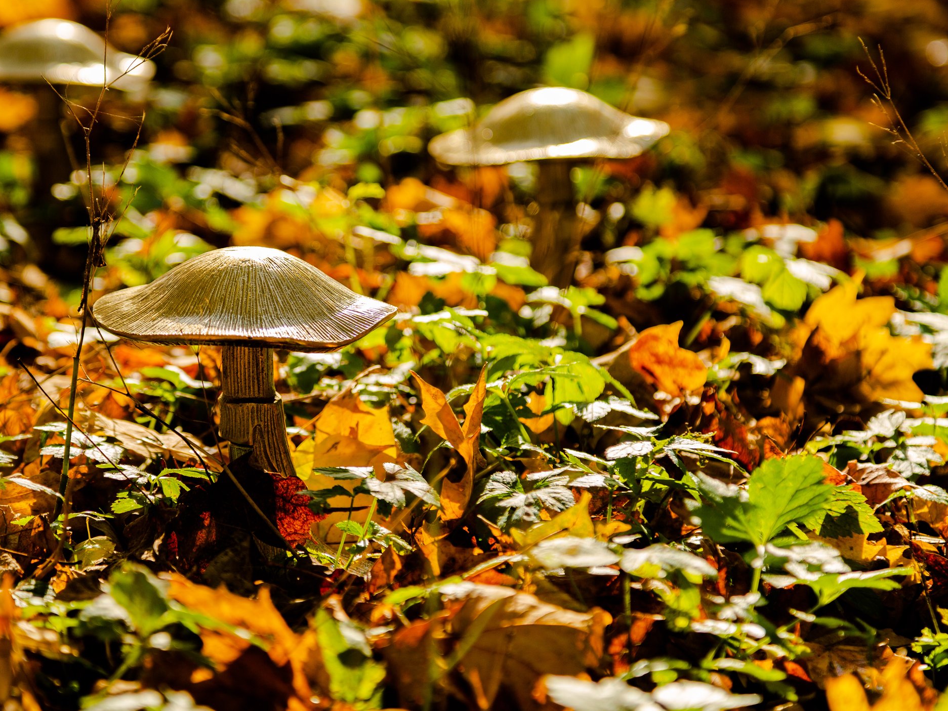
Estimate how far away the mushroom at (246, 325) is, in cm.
182.9
